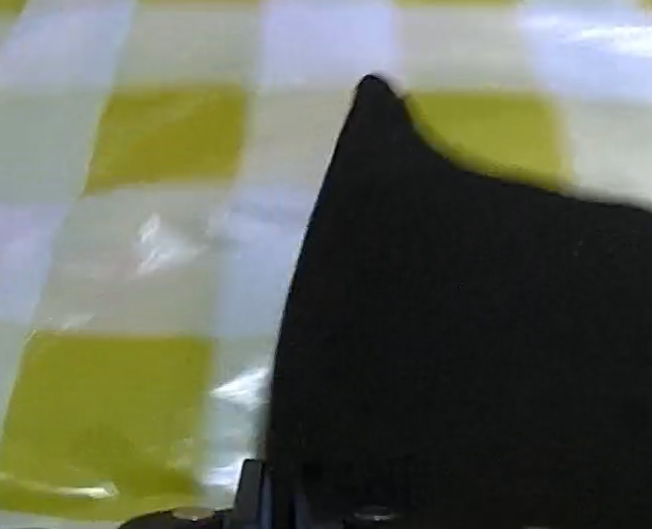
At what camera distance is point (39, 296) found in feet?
0.705

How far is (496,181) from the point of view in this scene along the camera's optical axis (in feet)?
0.765

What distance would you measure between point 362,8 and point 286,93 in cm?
6.3

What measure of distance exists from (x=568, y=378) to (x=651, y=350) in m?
0.028

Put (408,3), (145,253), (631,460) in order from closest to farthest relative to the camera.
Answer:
1. (631,460)
2. (145,253)
3. (408,3)

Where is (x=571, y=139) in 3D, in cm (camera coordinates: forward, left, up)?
(26.0, -8.8, 4.5)

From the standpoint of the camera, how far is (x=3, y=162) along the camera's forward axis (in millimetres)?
253

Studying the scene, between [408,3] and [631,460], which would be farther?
[408,3]

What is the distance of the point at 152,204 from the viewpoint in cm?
23.8

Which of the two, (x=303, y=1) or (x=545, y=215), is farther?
(x=303, y=1)

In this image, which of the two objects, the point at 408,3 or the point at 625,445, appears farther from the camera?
the point at 408,3

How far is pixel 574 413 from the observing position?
0.568 ft

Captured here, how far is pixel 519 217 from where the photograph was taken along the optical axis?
21.1 centimetres

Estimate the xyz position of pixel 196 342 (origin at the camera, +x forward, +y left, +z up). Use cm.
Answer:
(20.4, 3.5, -2.1)

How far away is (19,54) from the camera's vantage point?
29.4 cm

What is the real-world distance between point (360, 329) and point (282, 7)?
0.176 meters

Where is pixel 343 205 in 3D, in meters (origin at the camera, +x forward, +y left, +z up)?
(0.223, -0.005, 0.017)

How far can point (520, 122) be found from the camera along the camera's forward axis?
264 mm

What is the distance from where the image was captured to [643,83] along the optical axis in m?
0.278

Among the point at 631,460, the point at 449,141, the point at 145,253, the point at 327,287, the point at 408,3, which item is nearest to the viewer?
the point at 631,460

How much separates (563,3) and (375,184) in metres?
0.149

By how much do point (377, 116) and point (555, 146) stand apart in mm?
64

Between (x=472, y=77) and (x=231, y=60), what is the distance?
92 millimetres
